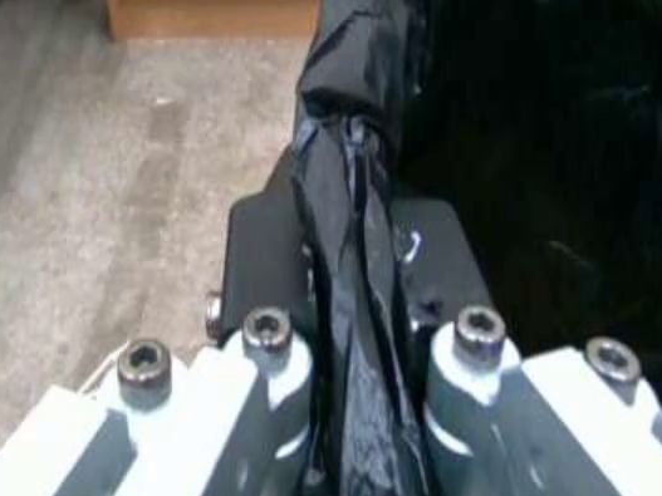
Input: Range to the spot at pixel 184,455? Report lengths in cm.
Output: 7.5
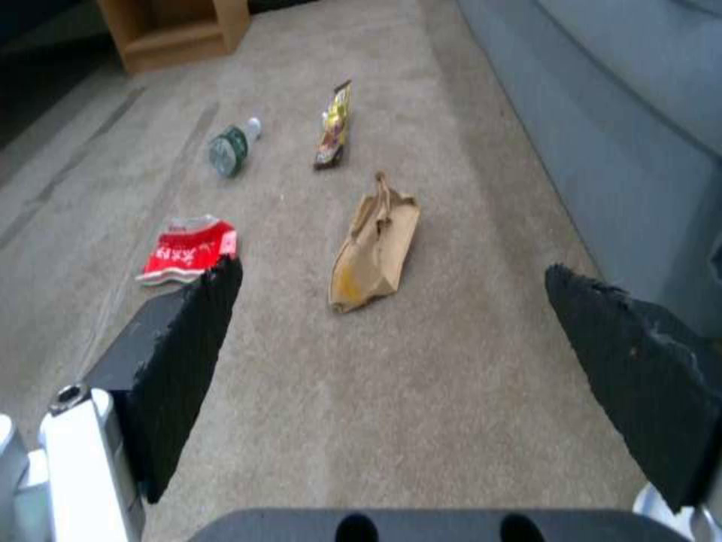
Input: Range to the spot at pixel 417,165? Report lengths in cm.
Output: 71.3
